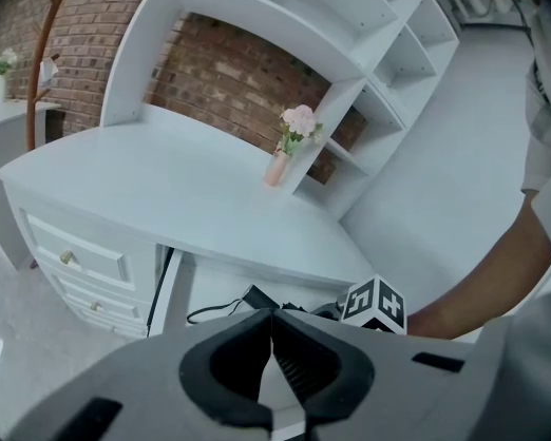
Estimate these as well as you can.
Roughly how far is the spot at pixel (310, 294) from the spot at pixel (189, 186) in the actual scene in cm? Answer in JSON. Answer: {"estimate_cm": 41.3}
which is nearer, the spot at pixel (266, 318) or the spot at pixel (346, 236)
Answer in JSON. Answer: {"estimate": "spot at pixel (266, 318)"}
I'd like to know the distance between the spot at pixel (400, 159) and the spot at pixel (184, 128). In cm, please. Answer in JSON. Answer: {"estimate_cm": 116.7}
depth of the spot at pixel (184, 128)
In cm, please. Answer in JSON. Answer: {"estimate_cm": 56.8}
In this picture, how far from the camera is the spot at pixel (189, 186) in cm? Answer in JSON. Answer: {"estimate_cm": 31.4}
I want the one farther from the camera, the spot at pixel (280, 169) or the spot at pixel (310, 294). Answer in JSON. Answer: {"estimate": "spot at pixel (280, 169)"}
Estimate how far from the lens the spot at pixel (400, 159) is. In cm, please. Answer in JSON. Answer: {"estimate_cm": 81.8}
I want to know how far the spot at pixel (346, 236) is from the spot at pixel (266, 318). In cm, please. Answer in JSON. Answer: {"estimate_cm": 60.3}
